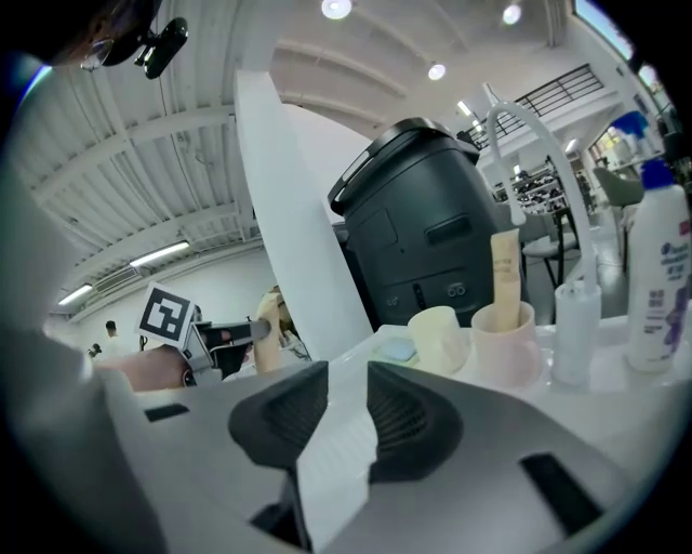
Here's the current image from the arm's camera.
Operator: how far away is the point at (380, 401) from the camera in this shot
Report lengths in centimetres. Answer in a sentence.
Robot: It's roughly 8.6 centimetres from the lens.
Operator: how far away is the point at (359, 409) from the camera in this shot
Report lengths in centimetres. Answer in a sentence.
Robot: It's roughly 22.1 centimetres from the lens.
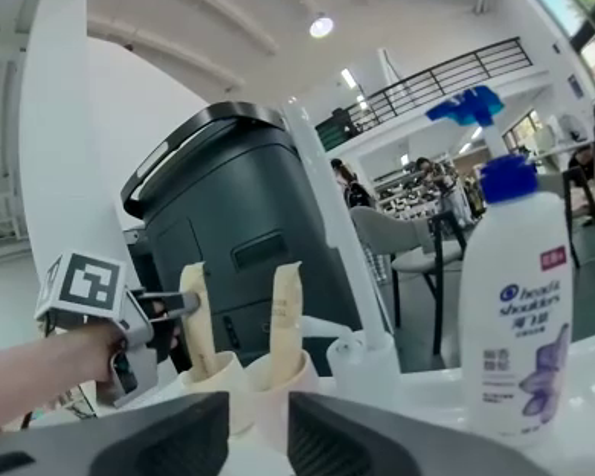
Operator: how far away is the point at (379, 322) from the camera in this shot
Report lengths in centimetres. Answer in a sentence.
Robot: It's roughly 16.2 centimetres from the lens.
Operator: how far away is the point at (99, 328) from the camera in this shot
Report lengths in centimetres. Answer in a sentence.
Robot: It's roughly 16.1 centimetres from the lens.
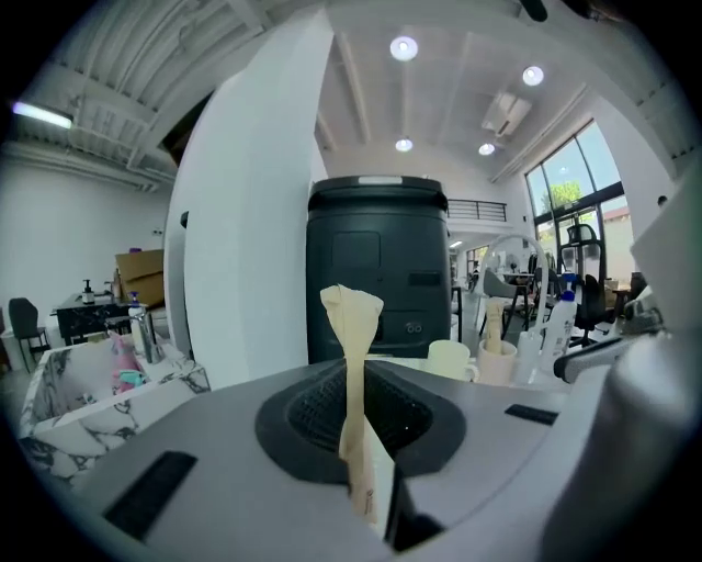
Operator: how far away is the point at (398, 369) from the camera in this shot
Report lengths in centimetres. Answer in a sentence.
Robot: It's roughly 9.0 centimetres from the lens.
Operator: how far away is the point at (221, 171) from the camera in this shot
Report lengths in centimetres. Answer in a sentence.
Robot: It's roughly 25.2 centimetres from the lens.
